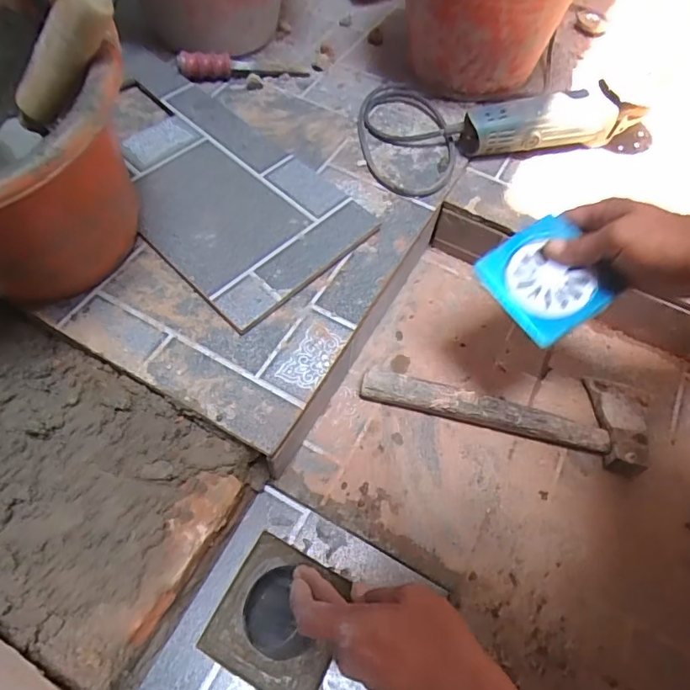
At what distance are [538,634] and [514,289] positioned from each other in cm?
31.6

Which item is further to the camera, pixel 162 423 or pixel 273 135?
pixel 273 135

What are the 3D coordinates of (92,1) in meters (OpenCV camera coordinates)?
(-0.176, -0.240, 0.344)

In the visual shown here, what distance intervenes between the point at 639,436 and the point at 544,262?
226 millimetres

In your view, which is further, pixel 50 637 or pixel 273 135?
pixel 273 135

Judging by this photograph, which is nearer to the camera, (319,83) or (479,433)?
(479,433)

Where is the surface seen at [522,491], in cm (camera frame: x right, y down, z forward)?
(18.7, 15.4, 51.6)

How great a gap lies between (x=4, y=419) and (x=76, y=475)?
0.329 feet

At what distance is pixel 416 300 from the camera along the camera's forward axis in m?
0.62

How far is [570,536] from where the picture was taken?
1.638 ft

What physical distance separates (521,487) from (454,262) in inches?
11.82

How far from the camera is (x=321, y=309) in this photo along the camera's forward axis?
20.35 inches

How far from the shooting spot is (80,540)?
1.355 ft

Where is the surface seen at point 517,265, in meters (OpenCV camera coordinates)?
(0.160, -0.074, 0.459)

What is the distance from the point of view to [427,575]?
47.2 centimetres

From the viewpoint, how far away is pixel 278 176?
0.59m

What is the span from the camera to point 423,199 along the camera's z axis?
60.1 centimetres

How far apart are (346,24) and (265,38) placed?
0.14 meters

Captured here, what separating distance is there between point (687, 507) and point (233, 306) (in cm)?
51.4

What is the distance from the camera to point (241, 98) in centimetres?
68.9

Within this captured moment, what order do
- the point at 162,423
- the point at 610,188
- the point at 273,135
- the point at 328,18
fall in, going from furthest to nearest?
the point at 610,188, the point at 328,18, the point at 273,135, the point at 162,423

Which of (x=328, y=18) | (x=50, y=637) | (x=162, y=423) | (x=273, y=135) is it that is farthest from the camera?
(x=328, y=18)

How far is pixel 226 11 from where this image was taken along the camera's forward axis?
0.69 m
